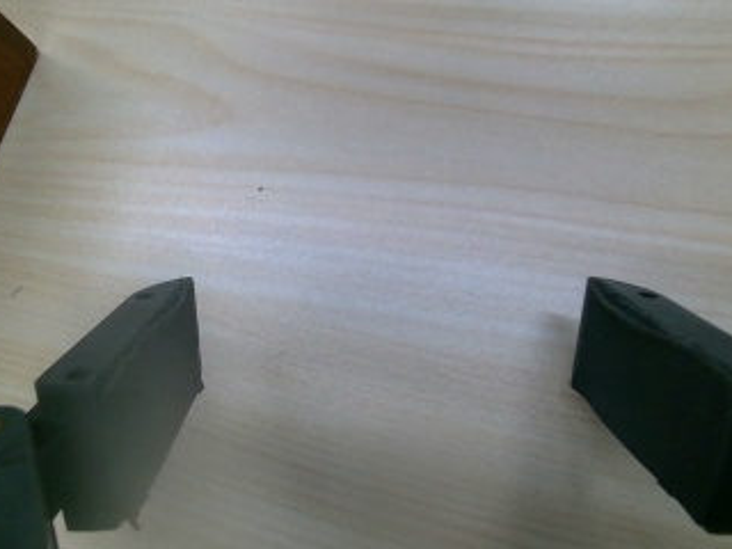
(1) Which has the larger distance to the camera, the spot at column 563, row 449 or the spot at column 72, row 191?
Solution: The spot at column 72, row 191.
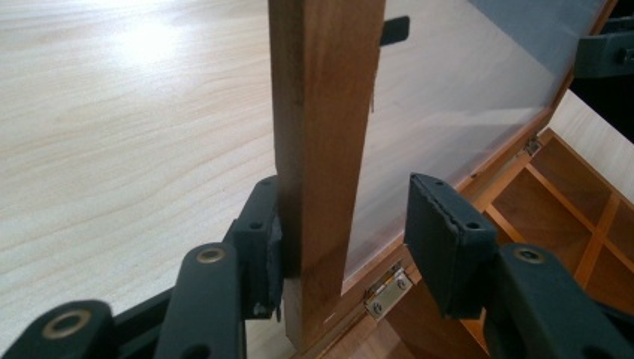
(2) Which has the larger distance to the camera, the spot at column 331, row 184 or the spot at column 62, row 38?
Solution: The spot at column 62, row 38.
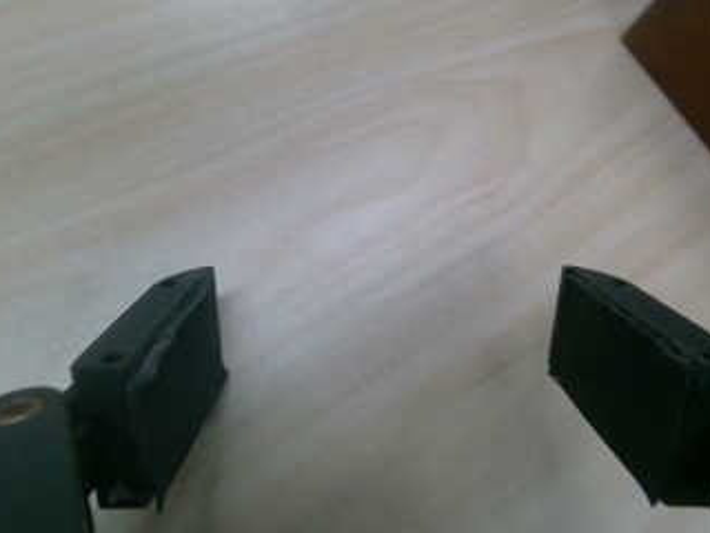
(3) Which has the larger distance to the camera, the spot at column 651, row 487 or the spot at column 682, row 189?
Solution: The spot at column 682, row 189.
